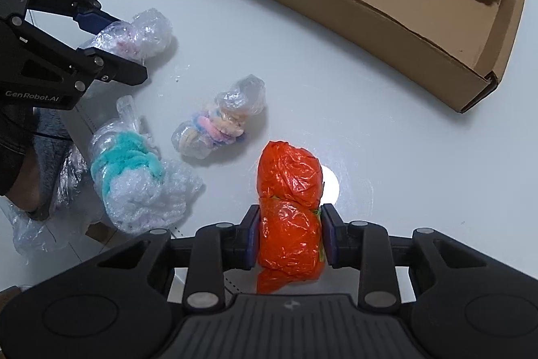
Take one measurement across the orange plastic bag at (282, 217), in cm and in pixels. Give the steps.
Physical size ≈ 2.4 cm
Edge pixels: (261, 217), (318, 217)
Size in pixels = 318 − 261 = 57 px
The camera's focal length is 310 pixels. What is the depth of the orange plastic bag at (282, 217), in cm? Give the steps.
Distance = focal length × physical size ÷ size in pixels = 310 × 2.4 ÷ 57 = 13.1 cm
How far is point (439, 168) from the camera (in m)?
0.158
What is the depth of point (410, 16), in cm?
18.9
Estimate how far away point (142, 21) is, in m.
0.178
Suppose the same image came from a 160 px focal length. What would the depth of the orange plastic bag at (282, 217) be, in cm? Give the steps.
Distance = focal length × physical size ÷ size in pixels = 160 × 2.4 ÷ 57 = 6.7 cm
